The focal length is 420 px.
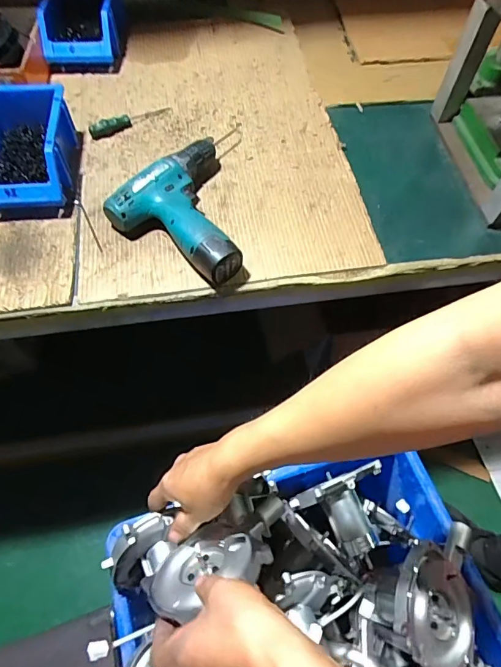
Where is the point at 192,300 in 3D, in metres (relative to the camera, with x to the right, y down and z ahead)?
(-0.073, -0.041, 0.523)

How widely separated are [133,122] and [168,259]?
25.4 cm

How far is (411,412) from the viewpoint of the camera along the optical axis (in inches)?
10.88

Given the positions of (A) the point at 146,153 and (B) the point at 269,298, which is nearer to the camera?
(B) the point at 269,298

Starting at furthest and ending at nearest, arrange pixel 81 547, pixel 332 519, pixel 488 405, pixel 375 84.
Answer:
pixel 81 547 → pixel 375 84 → pixel 332 519 → pixel 488 405

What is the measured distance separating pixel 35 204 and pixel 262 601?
514mm

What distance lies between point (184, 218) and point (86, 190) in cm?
17.7

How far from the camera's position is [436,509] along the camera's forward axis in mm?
535

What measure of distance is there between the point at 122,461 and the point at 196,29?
90.4 cm

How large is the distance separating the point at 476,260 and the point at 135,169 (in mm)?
484

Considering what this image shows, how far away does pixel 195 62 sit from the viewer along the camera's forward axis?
670mm

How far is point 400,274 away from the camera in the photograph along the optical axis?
0.550 metres

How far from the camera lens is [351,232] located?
0.566 meters

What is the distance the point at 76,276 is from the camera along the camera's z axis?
52.6 centimetres

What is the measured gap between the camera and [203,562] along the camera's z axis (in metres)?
0.413

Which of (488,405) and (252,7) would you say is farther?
(252,7)

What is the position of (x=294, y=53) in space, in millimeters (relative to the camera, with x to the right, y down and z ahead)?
(70, -448, 672)

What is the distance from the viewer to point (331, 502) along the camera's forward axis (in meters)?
0.547

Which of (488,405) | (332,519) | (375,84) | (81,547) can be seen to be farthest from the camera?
(81,547)

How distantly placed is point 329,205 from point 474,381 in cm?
38.5

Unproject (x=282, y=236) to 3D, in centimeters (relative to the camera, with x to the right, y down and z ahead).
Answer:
(4.2, -13.0, 56.2)

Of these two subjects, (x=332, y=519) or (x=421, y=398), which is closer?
(x=421, y=398)

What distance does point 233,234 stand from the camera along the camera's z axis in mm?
560
